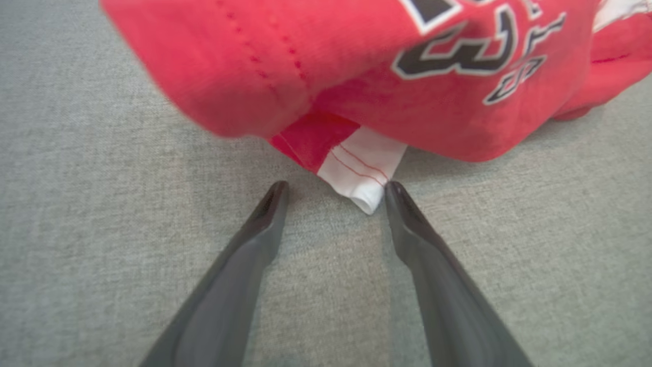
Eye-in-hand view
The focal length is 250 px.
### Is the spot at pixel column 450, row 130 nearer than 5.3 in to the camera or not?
Yep.

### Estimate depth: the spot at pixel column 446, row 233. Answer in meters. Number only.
0.100

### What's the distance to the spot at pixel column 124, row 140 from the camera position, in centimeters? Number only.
10.3

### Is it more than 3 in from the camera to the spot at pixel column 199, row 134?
Yep.

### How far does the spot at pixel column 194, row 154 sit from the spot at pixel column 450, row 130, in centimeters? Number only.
9.9

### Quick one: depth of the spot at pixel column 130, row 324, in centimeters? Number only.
7.2

